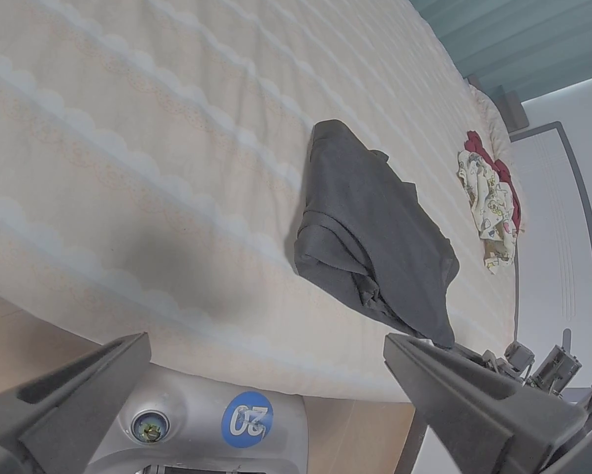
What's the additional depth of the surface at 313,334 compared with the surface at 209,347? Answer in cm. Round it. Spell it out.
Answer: Six centimetres.
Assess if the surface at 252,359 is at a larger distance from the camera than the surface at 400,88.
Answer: No.
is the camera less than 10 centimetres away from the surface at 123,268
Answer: No.
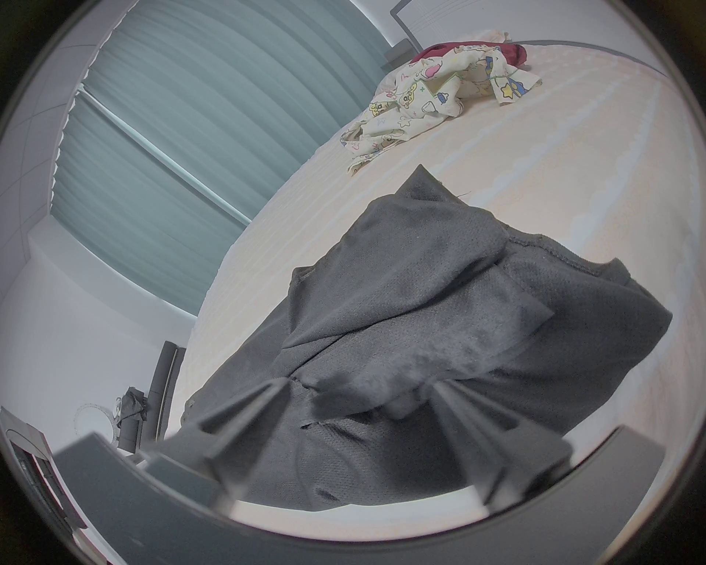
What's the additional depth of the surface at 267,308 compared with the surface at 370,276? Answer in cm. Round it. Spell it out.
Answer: Fifteen centimetres.
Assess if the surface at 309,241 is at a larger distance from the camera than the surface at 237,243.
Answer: No.
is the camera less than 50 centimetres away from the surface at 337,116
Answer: No.
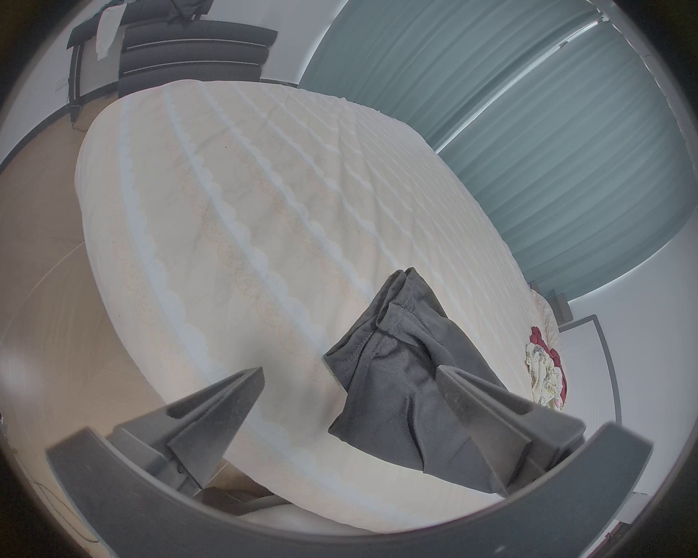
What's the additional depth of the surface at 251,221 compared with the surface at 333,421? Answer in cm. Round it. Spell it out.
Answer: Three centimetres.
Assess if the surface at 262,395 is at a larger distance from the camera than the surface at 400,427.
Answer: No.
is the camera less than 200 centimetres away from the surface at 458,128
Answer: Yes.
